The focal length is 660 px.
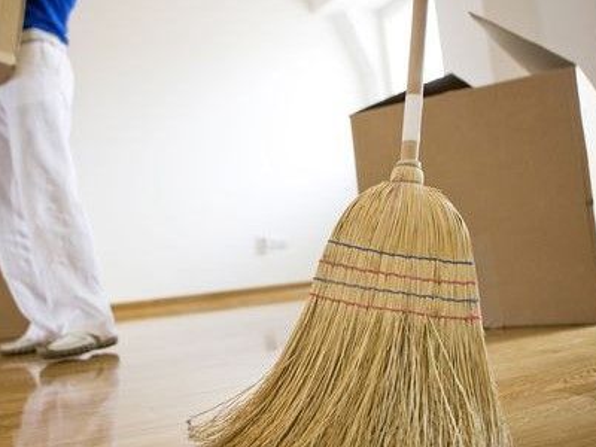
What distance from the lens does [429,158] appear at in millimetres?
1429

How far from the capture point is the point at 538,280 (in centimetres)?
136

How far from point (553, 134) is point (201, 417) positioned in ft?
3.00

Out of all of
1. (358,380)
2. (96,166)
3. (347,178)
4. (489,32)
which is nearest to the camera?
(358,380)

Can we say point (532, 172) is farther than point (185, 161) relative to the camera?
No

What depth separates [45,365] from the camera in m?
1.41

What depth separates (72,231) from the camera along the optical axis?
56.3 inches

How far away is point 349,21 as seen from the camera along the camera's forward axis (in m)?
3.75

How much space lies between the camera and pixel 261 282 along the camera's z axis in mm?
3392

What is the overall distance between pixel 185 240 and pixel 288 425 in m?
2.73

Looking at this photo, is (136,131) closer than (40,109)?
No

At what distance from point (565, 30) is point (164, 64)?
6.13 ft

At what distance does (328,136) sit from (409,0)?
83 centimetres

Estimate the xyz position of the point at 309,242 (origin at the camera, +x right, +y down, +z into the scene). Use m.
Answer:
(0.06, 0.10, 3.53)

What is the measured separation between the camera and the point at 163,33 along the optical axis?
337 cm

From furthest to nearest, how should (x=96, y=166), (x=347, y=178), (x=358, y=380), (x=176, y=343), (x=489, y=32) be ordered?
(x=347, y=178)
(x=96, y=166)
(x=176, y=343)
(x=489, y=32)
(x=358, y=380)

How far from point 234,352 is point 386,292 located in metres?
0.85

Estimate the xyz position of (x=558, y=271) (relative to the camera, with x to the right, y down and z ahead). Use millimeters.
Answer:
(511, 95, 1340)

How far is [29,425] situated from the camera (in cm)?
84

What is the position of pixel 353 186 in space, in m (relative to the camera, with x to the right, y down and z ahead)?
(0.31, -0.21, 3.76)

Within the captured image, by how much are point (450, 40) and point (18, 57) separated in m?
1.87

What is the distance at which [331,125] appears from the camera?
3734mm

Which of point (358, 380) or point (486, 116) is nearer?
point (358, 380)
